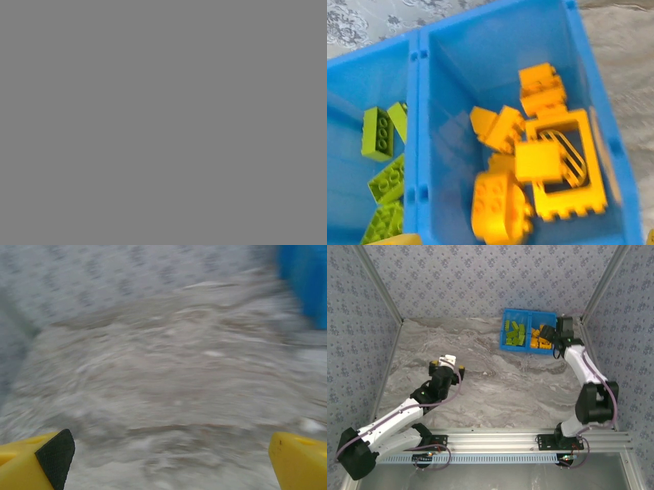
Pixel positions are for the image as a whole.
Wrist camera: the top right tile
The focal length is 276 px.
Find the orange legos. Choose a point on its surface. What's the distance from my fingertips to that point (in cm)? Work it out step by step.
Where the fingertips would meet: pixel (534, 244), depth ~ 9.3 cm
Orange legos: pixel (537, 160), depth ~ 23.8 cm
Forward = object depth - fingertip depth = 23.8 - 9.3 = 14.5 cm
Right of the fingertips ~ 0.4 cm
Down from the fingertips ~ -1.8 cm
Distance = sqrt(forward**2 + right**2 + down**2) = sqrt(14.5**2 + 0.4**2 + (-1.8)**2) = 14.6 cm
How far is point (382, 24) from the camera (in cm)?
34.3
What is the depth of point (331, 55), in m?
0.36
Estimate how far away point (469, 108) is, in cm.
32.0
